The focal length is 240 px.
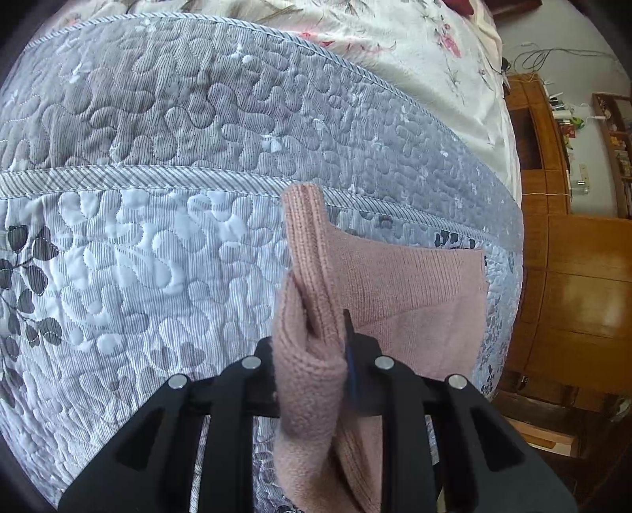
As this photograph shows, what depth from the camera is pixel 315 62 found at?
18.0cm

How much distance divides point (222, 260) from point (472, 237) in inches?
15.45

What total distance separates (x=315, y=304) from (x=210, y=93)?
0.168 m

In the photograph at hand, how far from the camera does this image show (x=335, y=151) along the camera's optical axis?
22.4 centimetres

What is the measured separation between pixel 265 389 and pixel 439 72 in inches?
20.61

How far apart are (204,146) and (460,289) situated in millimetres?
352

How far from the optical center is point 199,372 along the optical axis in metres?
0.155

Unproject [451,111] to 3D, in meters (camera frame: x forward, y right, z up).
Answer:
(0.304, 0.223, 0.245)

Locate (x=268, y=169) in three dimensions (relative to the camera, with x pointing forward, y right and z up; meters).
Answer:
(0.184, -0.039, 0.073)

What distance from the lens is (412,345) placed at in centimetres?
25.2

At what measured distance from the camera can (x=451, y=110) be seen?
0.302 meters

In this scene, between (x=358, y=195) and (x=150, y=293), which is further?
(x=358, y=195)

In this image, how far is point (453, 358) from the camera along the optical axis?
1.009ft

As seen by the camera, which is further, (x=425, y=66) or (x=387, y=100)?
(x=425, y=66)

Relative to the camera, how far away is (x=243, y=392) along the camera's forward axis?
2.56 inches

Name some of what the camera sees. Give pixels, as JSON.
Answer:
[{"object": "wooden cabinet", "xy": [573, 296]}]

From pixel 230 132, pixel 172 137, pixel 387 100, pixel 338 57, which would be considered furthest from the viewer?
pixel 387 100

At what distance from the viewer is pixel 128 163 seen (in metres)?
0.115
